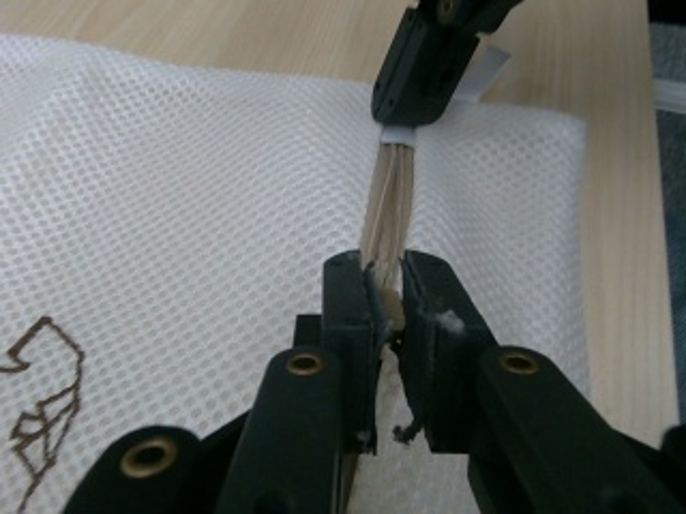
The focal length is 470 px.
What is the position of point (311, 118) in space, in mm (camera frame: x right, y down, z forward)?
(-12, -55, 187)

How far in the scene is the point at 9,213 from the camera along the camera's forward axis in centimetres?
16.5

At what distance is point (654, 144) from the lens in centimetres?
18.9

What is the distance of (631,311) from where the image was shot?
0.154 meters

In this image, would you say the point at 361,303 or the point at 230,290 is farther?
the point at 230,290

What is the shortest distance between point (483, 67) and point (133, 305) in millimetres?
162

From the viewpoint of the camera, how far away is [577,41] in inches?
8.63

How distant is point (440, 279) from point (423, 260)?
0.011 m

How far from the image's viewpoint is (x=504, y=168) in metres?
0.172

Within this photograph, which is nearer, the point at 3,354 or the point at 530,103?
the point at 3,354

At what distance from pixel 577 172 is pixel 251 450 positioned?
0.534 feet

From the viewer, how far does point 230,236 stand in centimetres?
16.5

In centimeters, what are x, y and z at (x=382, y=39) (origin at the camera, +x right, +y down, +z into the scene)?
(1.9, -10.4, 22.2)

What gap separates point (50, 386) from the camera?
140mm

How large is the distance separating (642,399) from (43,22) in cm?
29.7

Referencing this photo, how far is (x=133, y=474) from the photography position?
2.16 inches

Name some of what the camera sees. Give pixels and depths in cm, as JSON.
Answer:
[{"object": "beige zipper", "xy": [389, 202], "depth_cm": 16.8}]

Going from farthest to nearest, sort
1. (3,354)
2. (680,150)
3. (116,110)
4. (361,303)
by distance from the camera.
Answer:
1. (680,150)
2. (116,110)
3. (3,354)
4. (361,303)
